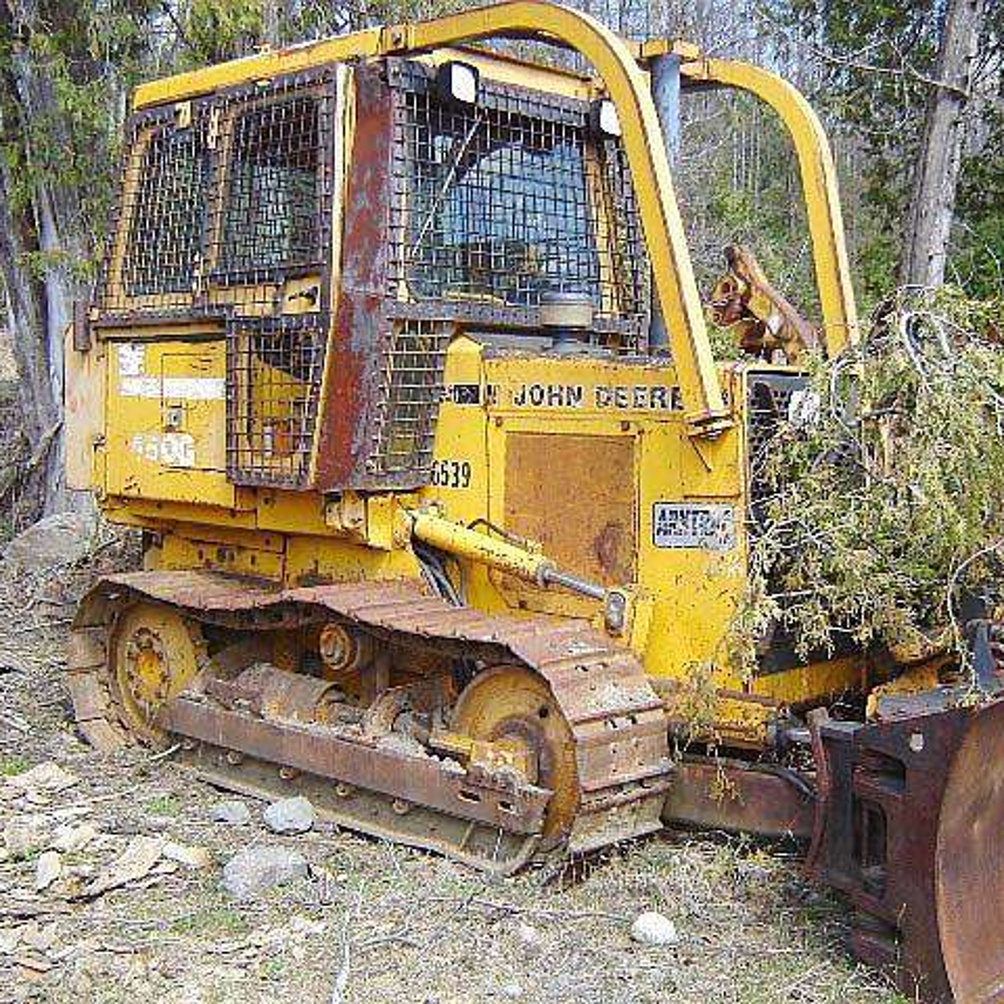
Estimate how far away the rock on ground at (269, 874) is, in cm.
526.2
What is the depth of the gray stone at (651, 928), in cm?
480.5
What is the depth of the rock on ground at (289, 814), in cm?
584.0
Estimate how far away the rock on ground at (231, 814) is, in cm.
598.0
